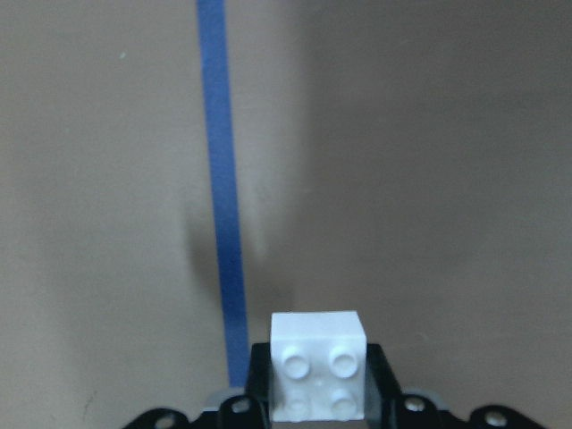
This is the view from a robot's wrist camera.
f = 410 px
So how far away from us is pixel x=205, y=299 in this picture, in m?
Approximately 0.174 m.

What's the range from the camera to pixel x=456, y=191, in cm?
It's 16.4 cm away.

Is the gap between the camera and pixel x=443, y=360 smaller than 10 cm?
No

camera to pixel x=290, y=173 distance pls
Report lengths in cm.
16.2 cm, roughly.

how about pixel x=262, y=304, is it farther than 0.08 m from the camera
Yes

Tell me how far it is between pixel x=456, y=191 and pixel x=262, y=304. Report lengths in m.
It comes to 0.091 m.

